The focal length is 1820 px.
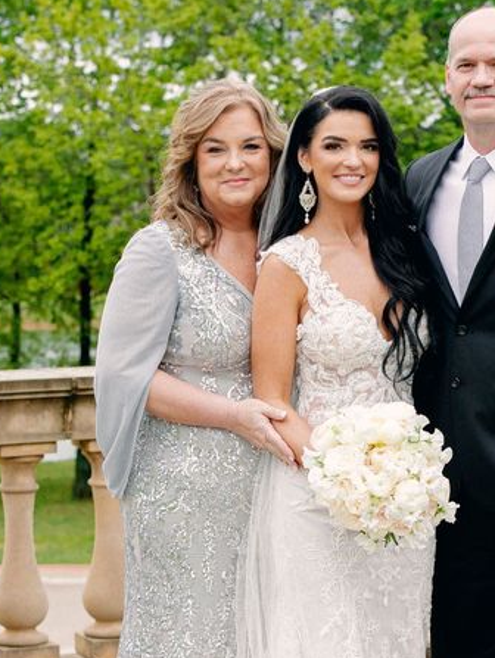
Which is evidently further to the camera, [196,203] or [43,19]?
[43,19]

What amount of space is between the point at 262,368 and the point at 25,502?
189 centimetres

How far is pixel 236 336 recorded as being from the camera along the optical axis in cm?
482

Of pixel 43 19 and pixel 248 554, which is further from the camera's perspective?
pixel 43 19

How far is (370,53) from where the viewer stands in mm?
29394

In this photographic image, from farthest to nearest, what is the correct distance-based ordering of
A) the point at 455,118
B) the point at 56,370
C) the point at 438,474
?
the point at 455,118
the point at 56,370
the point at 438,474

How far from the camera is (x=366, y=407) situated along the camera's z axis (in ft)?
15.2

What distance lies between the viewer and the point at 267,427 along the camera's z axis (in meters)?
4.64

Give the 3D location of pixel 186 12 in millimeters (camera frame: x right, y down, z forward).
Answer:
(-935, -4887, 28491)

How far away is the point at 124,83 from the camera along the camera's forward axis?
29036mm

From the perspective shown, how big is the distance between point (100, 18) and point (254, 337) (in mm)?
25509

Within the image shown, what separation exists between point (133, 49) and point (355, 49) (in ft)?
11.9

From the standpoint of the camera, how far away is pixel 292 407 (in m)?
4.75

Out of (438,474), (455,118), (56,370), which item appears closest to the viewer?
(438,474)

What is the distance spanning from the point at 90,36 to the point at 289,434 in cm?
2588

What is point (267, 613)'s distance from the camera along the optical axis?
472 centimetres

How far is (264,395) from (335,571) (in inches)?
19.3

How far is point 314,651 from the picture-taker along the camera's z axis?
4.65m

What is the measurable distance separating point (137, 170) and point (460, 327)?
24.5 metres

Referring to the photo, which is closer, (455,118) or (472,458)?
(472,458)

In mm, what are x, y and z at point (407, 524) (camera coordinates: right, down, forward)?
(387, 475, 4394)

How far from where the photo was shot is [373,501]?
14.2ft

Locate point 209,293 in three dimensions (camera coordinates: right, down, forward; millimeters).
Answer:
(-99, -93, 4828)
